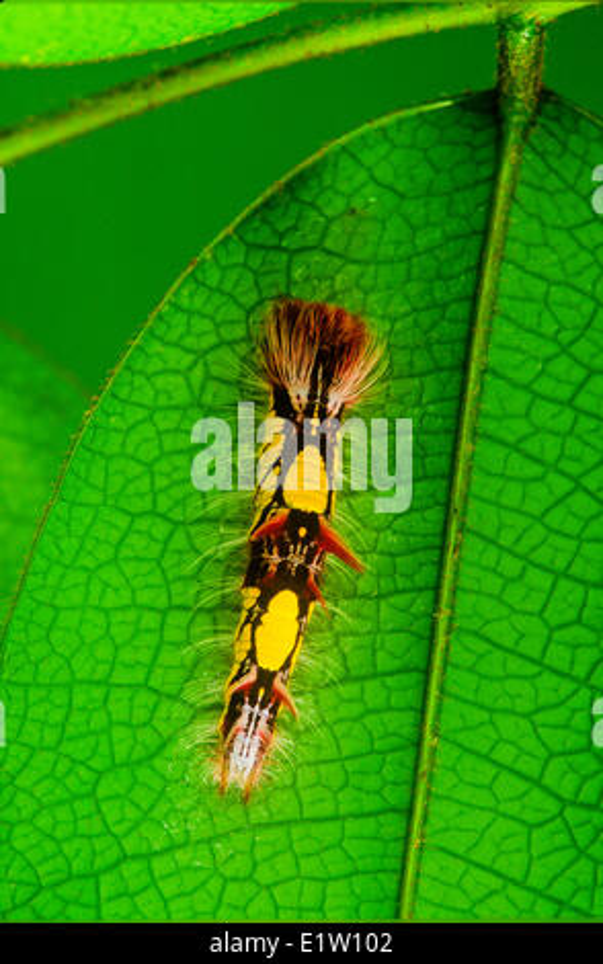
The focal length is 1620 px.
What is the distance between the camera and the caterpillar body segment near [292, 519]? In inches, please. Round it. Approximately 5 inches.
